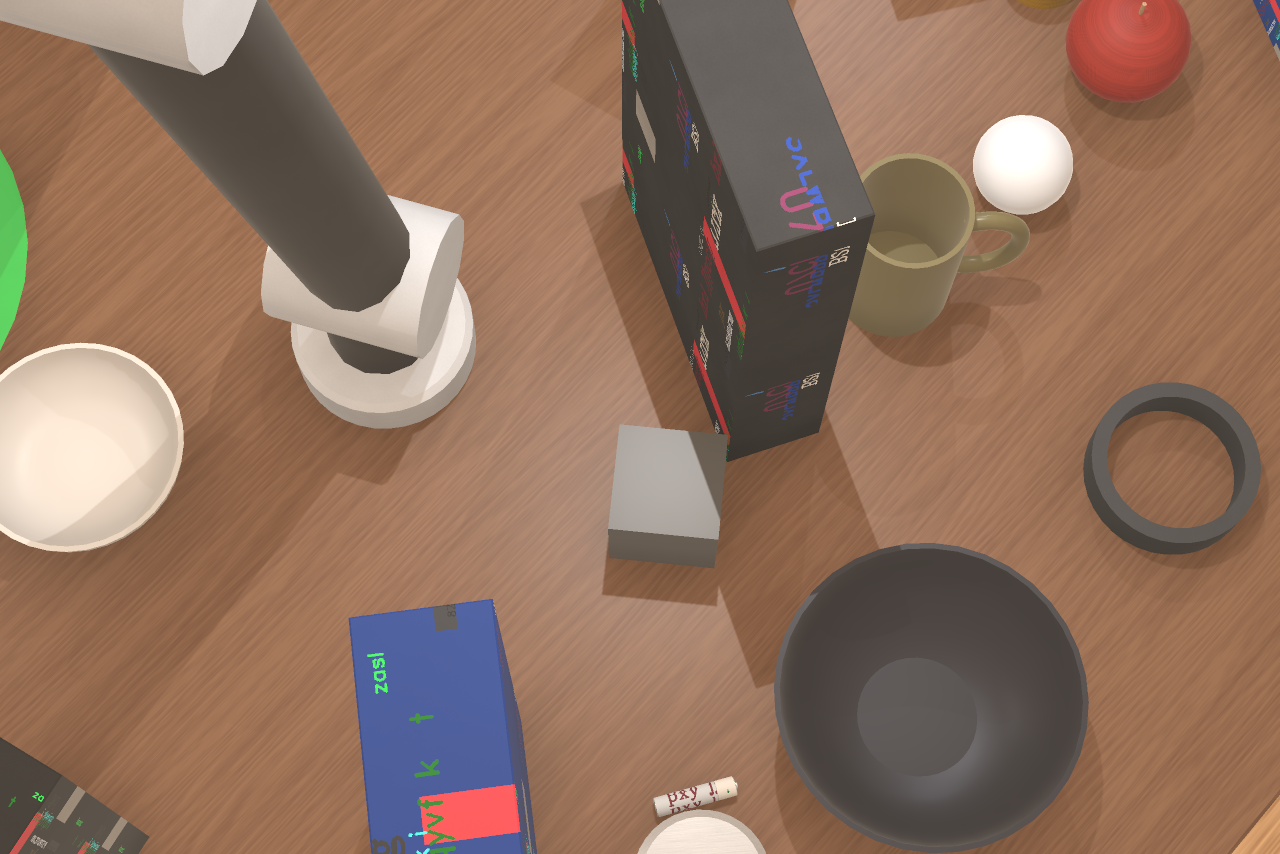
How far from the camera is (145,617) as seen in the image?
1212 mm

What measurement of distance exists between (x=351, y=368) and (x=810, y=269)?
32.6 cm

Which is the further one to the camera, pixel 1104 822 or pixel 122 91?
pixel 122 91

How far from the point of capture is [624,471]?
46.40 inches

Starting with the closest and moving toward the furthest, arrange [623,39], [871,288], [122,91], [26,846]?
[26,846] < [623,39] < [871,288] < [122,91]

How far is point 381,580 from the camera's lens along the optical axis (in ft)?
4.00

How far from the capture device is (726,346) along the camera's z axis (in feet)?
3.66

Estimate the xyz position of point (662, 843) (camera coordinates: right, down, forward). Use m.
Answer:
(0.011, 0.198, 1.053)

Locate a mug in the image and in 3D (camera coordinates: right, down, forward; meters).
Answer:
(921, 232), at (0.162, -0.112, 1.272)

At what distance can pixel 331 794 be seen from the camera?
46.51 inches

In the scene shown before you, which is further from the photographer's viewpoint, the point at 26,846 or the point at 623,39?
the point at 623,39

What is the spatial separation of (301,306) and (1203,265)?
52.3 centimetres

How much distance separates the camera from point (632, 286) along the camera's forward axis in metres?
1.28

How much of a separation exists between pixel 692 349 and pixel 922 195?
154 millimetres

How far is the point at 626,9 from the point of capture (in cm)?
109.1

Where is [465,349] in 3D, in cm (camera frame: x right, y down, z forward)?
(-9.7, -4.3, 122.8)

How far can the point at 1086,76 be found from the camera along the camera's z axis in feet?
4.21

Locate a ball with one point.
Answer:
(1023,164)

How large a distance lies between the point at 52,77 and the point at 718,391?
452 mm
